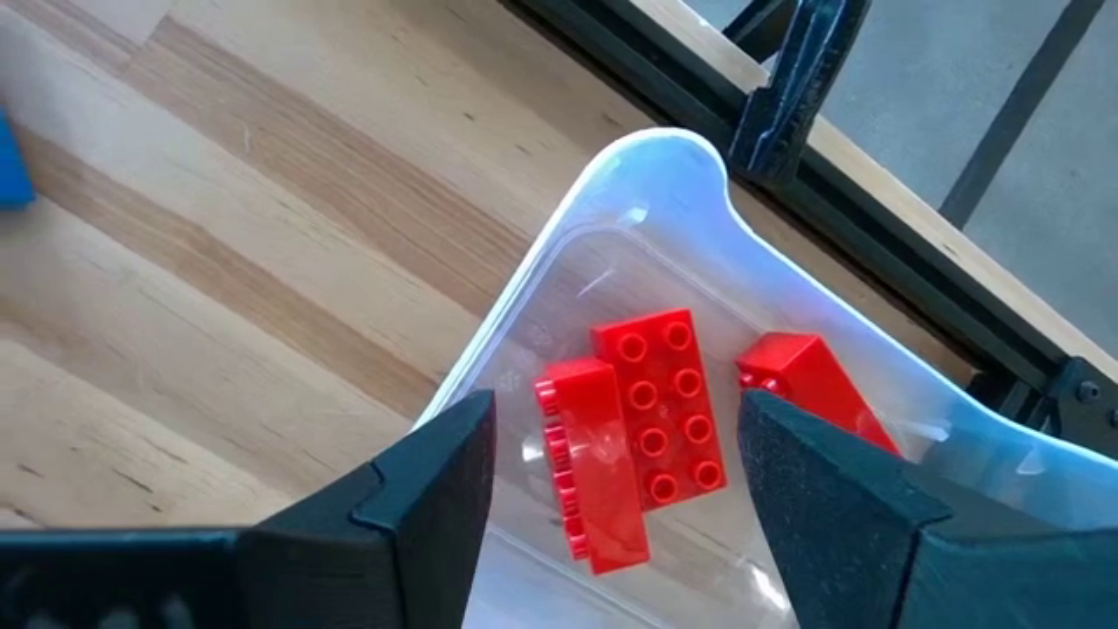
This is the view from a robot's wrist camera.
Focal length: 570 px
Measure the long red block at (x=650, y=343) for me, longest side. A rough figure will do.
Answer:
0.06 m
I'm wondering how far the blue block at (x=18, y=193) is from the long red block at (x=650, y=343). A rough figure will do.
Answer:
0.20 m
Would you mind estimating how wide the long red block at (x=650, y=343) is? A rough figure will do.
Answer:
0.03 m
